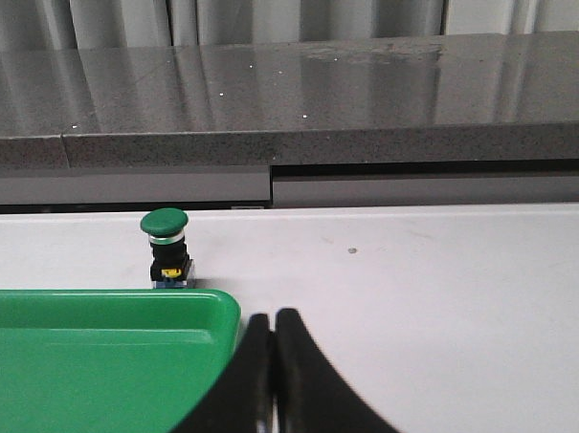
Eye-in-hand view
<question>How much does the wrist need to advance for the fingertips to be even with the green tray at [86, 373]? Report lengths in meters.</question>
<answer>0.181 meters</answer>
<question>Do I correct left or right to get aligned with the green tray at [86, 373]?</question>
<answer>left</answer>
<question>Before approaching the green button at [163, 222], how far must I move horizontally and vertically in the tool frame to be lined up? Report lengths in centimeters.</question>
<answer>9.0 centimeters to the left / 6.4 centimeters down</answer>
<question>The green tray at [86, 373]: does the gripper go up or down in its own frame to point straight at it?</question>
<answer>down</answer>
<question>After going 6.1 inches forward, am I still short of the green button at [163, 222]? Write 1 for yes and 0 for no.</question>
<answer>1</answer>
